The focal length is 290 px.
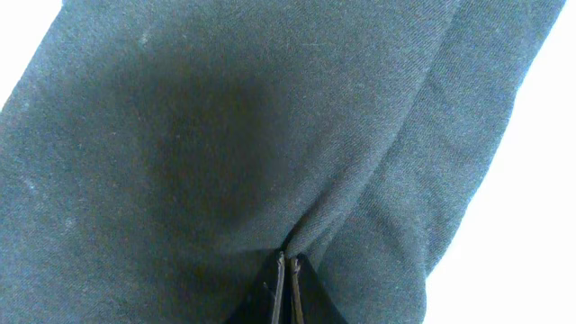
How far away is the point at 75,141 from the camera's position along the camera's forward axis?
0.100 m

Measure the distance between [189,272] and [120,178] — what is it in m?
0.041

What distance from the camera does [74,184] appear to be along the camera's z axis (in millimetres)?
101

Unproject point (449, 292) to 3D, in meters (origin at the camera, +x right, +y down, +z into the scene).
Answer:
(0.059, 0.047, 0.106)

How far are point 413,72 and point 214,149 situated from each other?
69 mm

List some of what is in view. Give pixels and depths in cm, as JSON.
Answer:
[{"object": "black cloth", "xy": [226, 135], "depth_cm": 9.7}]

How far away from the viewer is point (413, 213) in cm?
9.7

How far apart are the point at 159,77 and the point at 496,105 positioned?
112mm

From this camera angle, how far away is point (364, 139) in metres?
0.093

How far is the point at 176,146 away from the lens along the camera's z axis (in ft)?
0.325

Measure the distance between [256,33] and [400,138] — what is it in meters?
0.057

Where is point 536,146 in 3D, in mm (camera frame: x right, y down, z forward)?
(86, -6, 100)

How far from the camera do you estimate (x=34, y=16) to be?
102 millimetres

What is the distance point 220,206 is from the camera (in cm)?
10.0

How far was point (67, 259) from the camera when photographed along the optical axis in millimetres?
103
